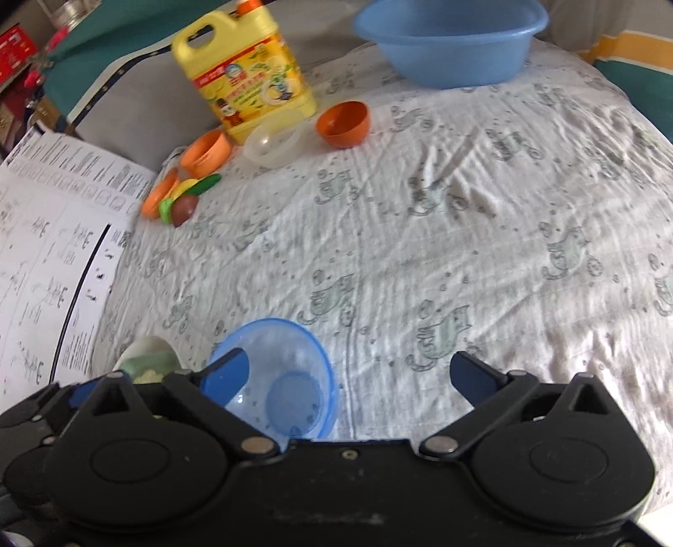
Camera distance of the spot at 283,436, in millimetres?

210

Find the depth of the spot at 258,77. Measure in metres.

0.361

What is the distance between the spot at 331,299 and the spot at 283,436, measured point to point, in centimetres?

11.6

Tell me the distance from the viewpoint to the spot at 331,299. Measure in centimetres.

25.5

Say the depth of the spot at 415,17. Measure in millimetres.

384

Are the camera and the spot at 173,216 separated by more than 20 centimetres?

yes

